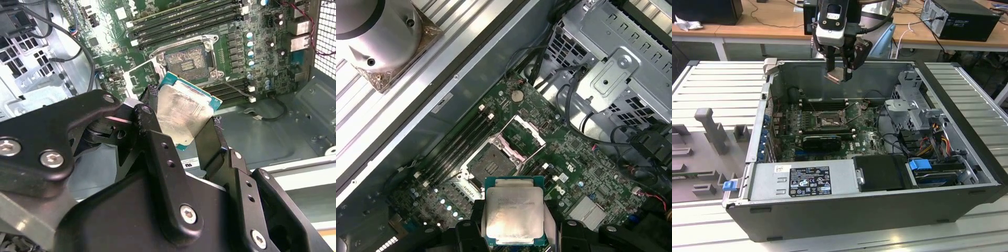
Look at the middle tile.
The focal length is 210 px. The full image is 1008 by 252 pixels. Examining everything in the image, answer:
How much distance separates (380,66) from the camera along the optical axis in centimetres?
35.0

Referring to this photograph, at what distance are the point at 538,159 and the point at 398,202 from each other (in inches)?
9.34

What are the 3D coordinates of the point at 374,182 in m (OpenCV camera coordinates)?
(-0.159, 0.067, 0.256)

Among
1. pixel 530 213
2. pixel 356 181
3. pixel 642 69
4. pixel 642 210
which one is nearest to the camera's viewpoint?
pixel 530 213

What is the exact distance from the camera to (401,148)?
247mm

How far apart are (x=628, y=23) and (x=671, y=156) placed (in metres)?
0.179

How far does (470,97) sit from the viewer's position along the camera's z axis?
1.003ft

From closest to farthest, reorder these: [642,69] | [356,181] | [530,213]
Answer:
[530,213] → [356,181] → [642,69]

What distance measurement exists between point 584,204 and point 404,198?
0.289 meters

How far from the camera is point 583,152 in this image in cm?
33.8

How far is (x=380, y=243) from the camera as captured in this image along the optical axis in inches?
10.64

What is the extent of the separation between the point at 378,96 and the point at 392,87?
1.22 inches

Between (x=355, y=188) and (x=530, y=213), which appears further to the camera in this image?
(x=355, y=188)

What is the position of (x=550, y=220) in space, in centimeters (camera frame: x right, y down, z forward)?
(3.1, 6.0, 13.4)

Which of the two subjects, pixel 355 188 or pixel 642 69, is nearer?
pixel 355 188

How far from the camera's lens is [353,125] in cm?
37.4

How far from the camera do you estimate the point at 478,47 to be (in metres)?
0.200

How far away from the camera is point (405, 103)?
37.4 cm

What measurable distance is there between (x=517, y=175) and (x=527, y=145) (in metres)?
0.050

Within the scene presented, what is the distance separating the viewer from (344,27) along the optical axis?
268 millimetres

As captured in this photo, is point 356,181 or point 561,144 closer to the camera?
point 356,181

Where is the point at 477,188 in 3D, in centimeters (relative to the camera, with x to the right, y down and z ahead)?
(-4.1, 9.5, 33.1)

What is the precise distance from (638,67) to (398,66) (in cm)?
37.3
